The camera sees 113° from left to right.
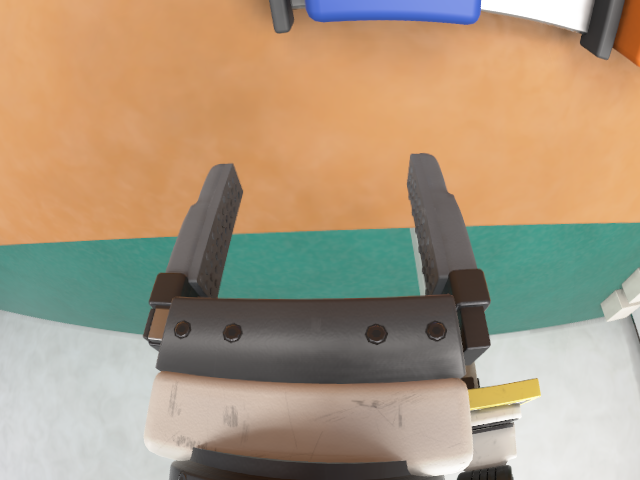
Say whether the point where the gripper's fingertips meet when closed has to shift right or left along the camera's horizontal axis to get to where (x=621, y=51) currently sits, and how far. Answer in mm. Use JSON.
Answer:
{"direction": "right", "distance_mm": 205}

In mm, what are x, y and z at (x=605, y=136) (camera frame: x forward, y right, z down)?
(233, 296, -107)

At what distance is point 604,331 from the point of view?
2.69 metres

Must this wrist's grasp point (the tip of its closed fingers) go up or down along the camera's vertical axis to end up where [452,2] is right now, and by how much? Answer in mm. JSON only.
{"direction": "up", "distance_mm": 87}

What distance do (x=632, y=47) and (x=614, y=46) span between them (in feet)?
0.07

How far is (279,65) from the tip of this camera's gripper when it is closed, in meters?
0.14

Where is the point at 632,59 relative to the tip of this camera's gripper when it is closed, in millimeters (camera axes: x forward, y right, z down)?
(-10, 205, -92)

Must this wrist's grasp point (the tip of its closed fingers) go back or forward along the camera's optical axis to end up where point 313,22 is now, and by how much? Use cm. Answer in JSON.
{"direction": "forward", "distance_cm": 6.3}

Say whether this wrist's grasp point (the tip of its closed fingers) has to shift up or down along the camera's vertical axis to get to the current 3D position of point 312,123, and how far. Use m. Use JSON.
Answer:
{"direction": "up", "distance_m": 0.071}

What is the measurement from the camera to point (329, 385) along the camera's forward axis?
6.0 cm

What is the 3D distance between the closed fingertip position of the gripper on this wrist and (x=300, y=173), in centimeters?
18.3

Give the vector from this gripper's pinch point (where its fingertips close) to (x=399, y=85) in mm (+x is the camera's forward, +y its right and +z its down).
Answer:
(101, 61, -93)

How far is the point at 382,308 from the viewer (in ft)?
0.23

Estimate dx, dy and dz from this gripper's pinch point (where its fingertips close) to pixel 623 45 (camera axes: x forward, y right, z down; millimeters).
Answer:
(-7, 204, -104)

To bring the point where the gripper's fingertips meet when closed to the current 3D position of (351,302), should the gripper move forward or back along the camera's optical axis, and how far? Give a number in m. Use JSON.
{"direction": "back", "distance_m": 0.057}

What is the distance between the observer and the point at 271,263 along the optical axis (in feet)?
6.42

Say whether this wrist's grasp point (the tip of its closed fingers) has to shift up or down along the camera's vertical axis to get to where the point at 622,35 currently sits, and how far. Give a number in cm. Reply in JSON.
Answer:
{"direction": "up", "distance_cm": 11.1}

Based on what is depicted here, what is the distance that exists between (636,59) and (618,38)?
0.91 inches

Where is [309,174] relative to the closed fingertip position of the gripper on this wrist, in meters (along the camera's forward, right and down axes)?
(0.179, -0.011, -0.036)
